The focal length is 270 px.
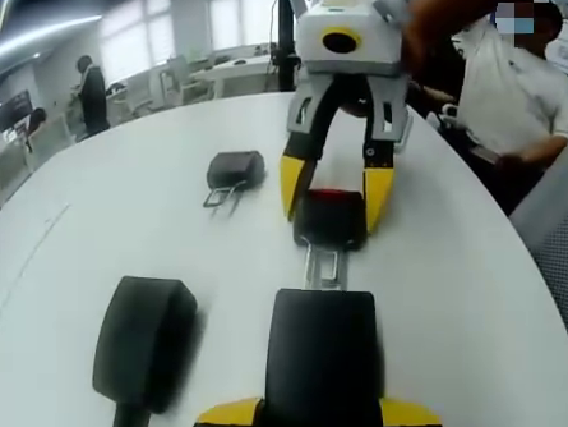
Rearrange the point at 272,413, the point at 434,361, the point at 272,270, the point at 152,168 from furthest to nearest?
the point at 152,168 → the point at 272,270 → the point at 434,361 → the point at 272,413

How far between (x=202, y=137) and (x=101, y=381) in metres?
0.36

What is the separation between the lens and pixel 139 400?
94mm

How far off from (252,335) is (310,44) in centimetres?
20.7

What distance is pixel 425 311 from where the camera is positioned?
141 millimetres

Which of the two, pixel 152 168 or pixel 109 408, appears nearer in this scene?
pixel 109 408

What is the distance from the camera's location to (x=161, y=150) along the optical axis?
383mm

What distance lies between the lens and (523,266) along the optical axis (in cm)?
16.0

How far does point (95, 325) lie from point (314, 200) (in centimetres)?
18.5

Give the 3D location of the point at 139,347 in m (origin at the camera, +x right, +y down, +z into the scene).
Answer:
(-0.076, 0.063, 0.112)

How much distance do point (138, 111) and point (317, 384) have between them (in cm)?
393.9

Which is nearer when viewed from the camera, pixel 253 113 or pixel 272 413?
pixel 272 413

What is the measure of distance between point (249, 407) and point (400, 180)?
24.9cm

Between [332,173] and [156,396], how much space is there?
247 millimetres

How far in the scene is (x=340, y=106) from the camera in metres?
0.24

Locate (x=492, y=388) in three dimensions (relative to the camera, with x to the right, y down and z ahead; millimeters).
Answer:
(115, 91, 93)

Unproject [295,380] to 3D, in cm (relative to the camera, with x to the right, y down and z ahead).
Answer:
(0.3, 6.4, 9.1)

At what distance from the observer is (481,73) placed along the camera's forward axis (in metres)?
0.66

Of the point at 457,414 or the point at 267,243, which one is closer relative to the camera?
the point at 457,414

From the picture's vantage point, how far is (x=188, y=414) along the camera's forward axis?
0.10m

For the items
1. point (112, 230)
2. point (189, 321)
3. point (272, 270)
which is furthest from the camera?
point (112, 230)

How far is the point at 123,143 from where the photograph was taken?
0.47m

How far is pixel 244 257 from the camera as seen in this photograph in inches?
7.39
